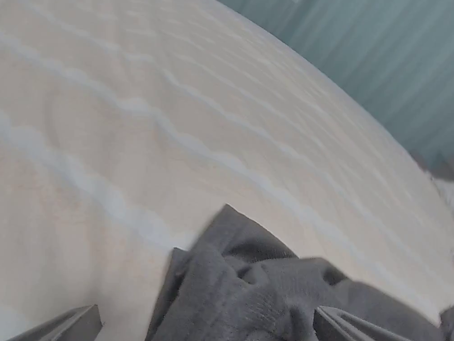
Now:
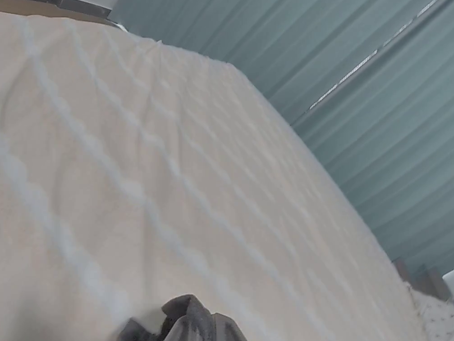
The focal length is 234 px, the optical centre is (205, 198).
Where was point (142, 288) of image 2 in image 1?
[178, 205]
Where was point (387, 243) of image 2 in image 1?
[399, 136]
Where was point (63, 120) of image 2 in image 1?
[34, 63]
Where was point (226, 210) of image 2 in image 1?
[241, 111]
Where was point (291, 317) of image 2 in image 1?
[341, 207]
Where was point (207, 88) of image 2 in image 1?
[177, 10]
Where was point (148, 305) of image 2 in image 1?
[189, 222]
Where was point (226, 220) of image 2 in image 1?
[245, 120]
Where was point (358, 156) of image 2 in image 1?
[350, 52]
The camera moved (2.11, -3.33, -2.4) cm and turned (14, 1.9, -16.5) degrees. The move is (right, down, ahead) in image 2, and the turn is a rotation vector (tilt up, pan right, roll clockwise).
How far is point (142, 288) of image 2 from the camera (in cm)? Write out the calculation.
Match in image 1: (178, 205)
Lens distortion: too large to triangulate
Depth ≈ 15.3 cm
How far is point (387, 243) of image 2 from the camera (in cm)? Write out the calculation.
Match in image 1: (399, 136)
Lens distortion: too large to triangulate
Depth ≈ 142.0 cm
